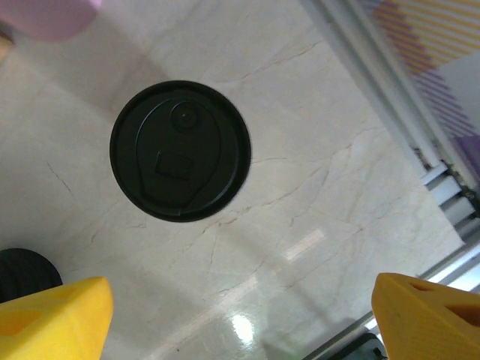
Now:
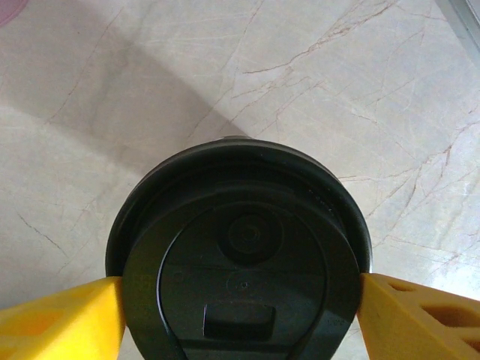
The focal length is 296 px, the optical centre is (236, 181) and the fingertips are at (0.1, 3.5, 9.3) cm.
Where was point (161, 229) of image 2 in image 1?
[142, 108]
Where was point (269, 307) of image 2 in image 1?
[190, 160]
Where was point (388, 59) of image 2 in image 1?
[307, 82]
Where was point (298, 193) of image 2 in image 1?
[214, 104]
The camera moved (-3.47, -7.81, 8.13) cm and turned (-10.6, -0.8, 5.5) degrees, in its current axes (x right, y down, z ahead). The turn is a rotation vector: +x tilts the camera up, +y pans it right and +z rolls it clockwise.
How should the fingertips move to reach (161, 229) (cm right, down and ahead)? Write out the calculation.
Match in image 1: (142, 108)
Lens distortion: small
With the camera's turn undone = (142, 108) rotated by (10.6, 0.8, -5.5) degrees = (131, 57)
Disparity in y = 57 - 229 = -172 px
Pixels from centre = 57 - 181 = -124 px
Depth = (focal length * move down - pixels from centre * move ahead) / disparity = (296 * (-7.81) - (-124) * 8.13) / (-172) = (-2311.76 - (-1008.12)) / (-172) = -1303.64 / (-172) = 7.6 cm
Right of the camera = (x - centre x) * depth / focal length = (161 - 236) * 7.6 / 296 = -1.9 cm
Down from the camera = (y - centre y) * depth / focal length = (229 - 181) * 7.6 / 296 = 1.2 cm
From the fingertips = (right, down, depth) - fingertips = (-1.9, 1.2, 7.6) - (0.1, 3.5, 9.3) = (-2.0, -2.3, -1.7) cm
If I closed now, would that point be between the fingertips? no
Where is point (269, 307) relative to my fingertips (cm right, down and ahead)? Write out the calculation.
Match in image 1: (190, 160)
Lens distortion: small
With the camera's turn undone = (190, 160) rotated by (10.6, 0.8, -5.5) degrees = (188, 108)
Disparity in y = 108 - 307 = -199 px
Pixels from centre = 108 - 181 = -73 px
Depth = (focal length * move down - pixels from centre * move ahead) / disparity = (296 * (-7.81) - (-73) * 8.13) / (-199) = (-2311.76 - (-593.49)) / (-199) = -1718.27 / (-199) = 8.6 cm
Right of the camera = (x - centre x) * depth / focal length = (269 - 236) * 8.6 / 296 = 1.0 cm
Down from the camera = (y - centre y) * depth / focal length = (307 - 181) * 8.6 / 296 = 3.7 cm
From the fingertips = (right, down, depth) - fingertips = (1.0, 3.7, 8.6) - (0.1, 3.5, 9.3) = (0.9, 0.2, -0.7) cm
If I closed now, would that point be between the fingertips? yes
